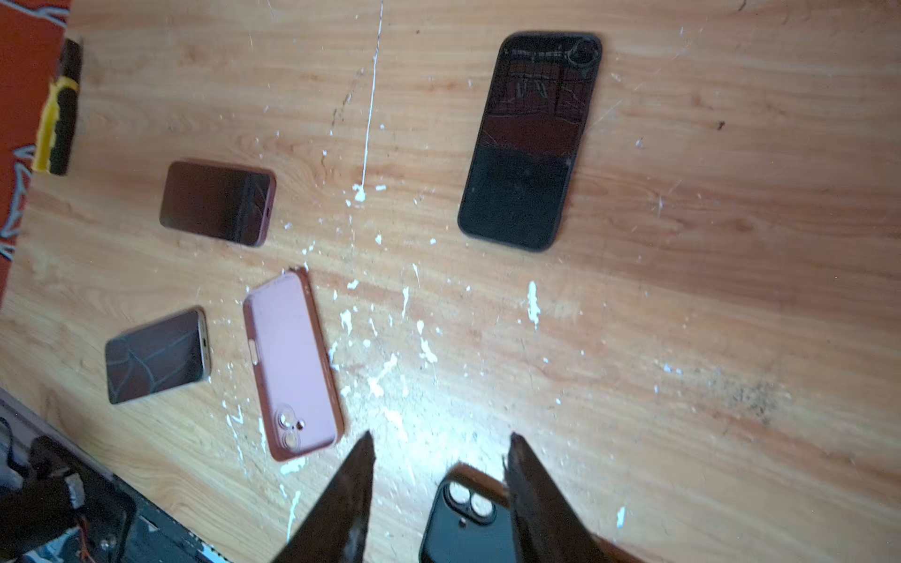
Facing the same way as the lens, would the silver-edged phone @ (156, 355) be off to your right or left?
left
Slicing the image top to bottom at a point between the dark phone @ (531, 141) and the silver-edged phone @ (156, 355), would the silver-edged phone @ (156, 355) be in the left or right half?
left
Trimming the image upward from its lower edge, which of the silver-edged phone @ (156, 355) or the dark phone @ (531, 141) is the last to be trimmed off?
the dark phone
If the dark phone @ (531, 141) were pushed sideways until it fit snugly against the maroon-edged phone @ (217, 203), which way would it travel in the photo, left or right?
left
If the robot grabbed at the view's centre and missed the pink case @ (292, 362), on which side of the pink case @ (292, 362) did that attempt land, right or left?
right
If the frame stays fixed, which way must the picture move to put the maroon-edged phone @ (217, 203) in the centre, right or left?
right
